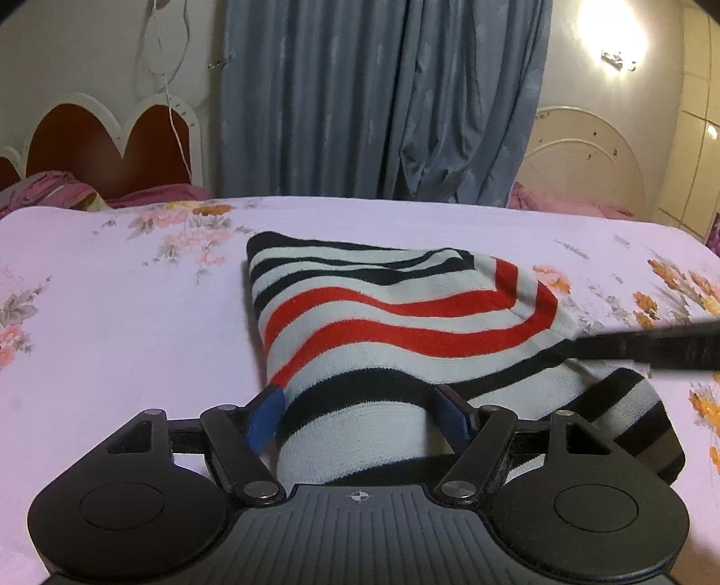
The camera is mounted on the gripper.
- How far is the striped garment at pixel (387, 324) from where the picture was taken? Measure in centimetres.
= 18.1
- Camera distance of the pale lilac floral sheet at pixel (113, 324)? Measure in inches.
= 8.3
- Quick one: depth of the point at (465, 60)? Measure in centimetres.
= 111.9
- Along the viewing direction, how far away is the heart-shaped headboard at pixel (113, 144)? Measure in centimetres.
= 105.5
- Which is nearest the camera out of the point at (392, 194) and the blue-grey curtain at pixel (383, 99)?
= blue-grey curtain at pixel (383, 99)
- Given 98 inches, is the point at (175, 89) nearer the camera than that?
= Yes
